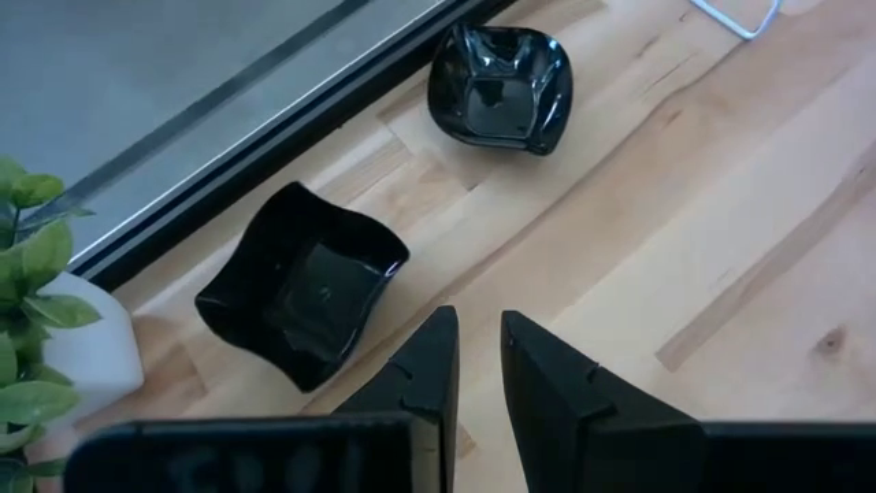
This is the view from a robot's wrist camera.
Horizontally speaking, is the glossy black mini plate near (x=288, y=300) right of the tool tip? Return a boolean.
false
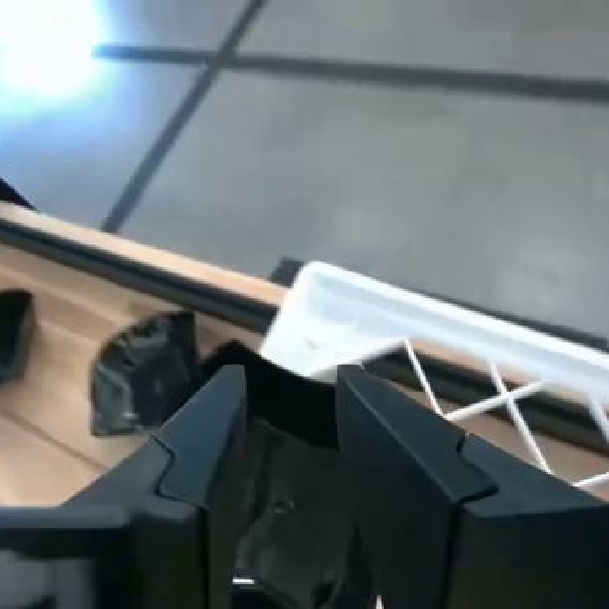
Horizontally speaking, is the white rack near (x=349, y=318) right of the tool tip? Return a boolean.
true
